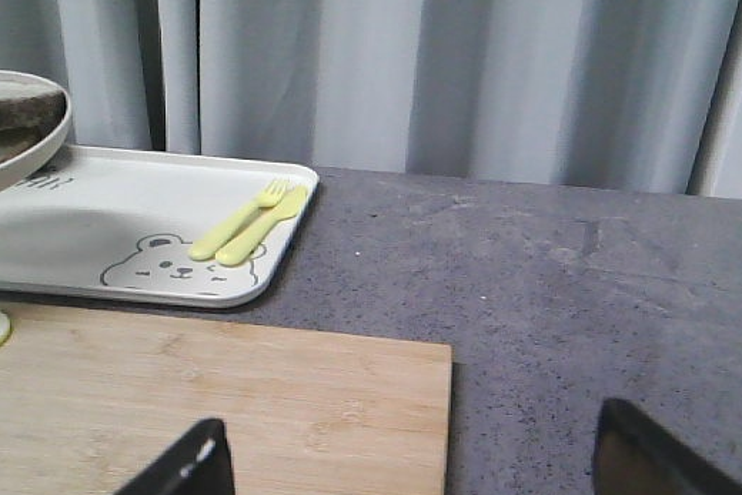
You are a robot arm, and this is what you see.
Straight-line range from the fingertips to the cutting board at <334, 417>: 275 millimetres.
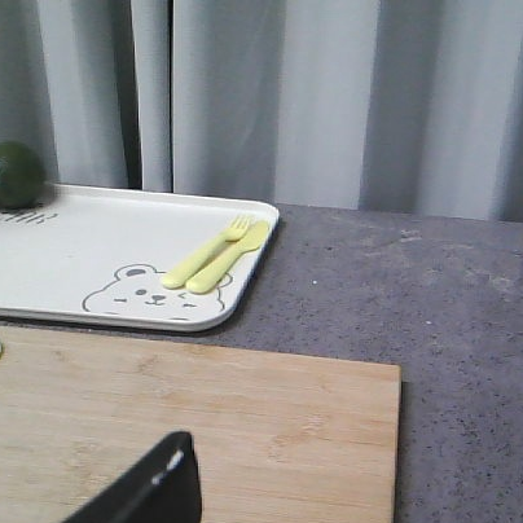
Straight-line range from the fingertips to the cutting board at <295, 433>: 275 millimetres.
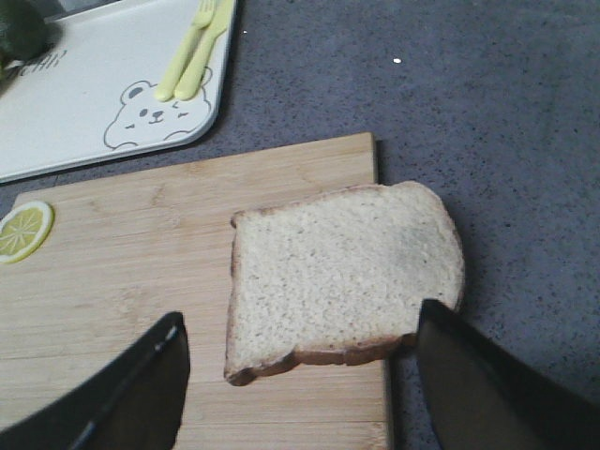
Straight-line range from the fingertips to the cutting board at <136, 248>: 261 millimetres.
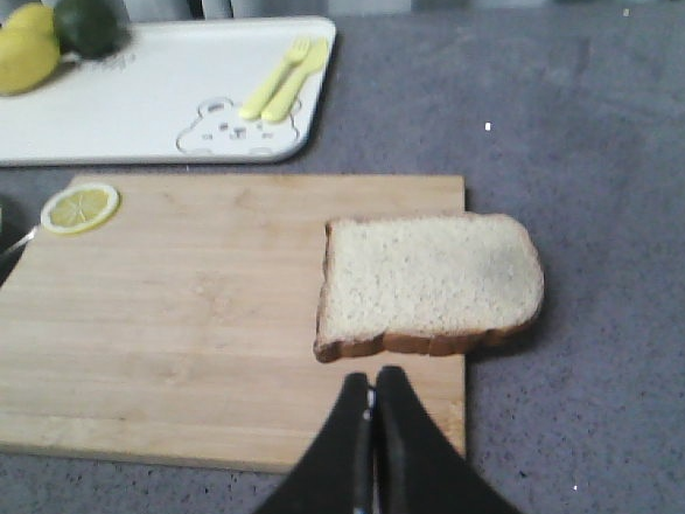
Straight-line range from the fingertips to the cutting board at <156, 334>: 285 millimetres.
